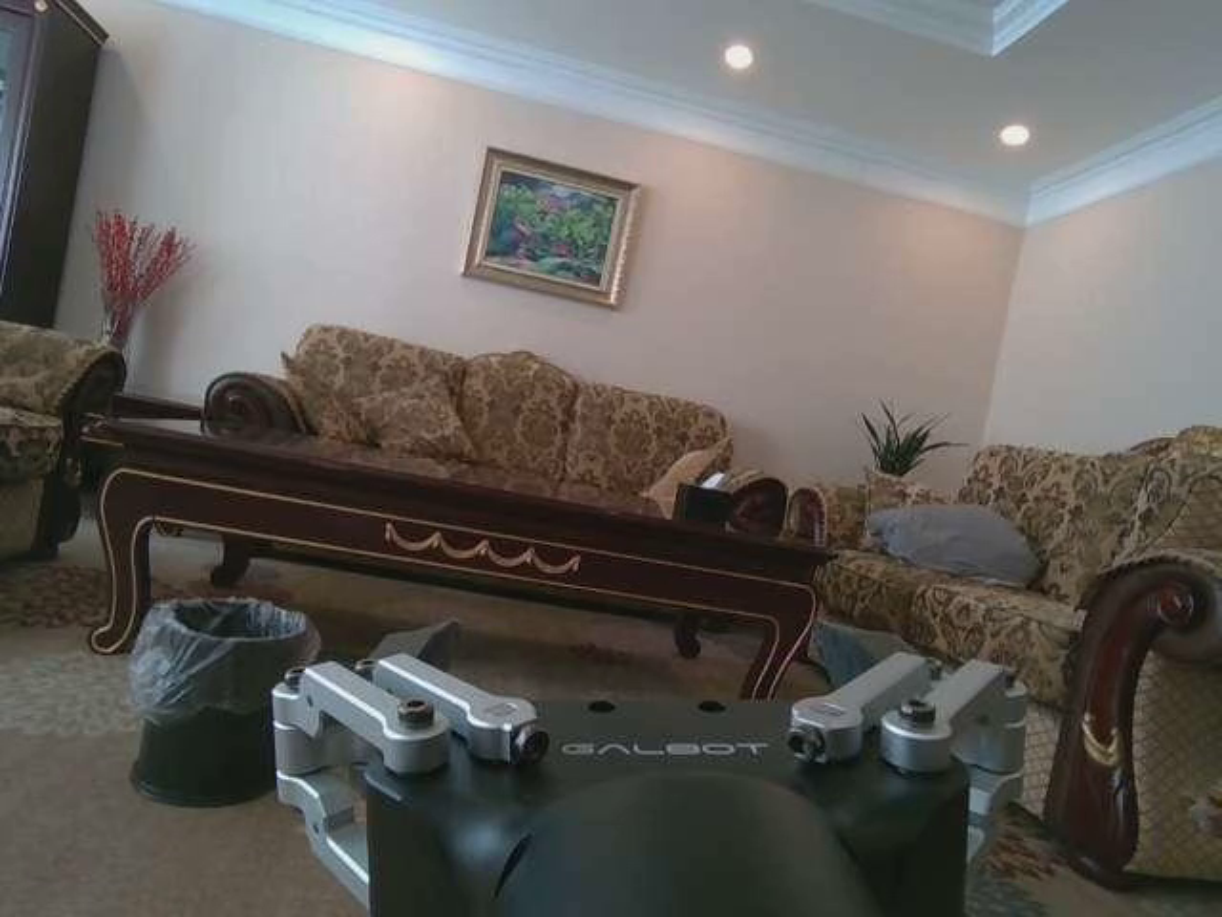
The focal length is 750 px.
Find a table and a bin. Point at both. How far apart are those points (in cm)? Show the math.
Table: at (440, 520), depth ≈ 171.9 cm
Bin: at (209, 692), depth ≈ 110.6 cm
Difference across the image ≈ 30.0 cm
Depth difference = 171.9 − 110.6 = 61.3 cm
Straight-line distance = √(difference across the image² + depth difference²) = √(30.0² + 61.3²) = 68.2 cm
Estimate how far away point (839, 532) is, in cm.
270.0
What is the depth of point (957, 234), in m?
4.116
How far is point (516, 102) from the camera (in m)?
3.724
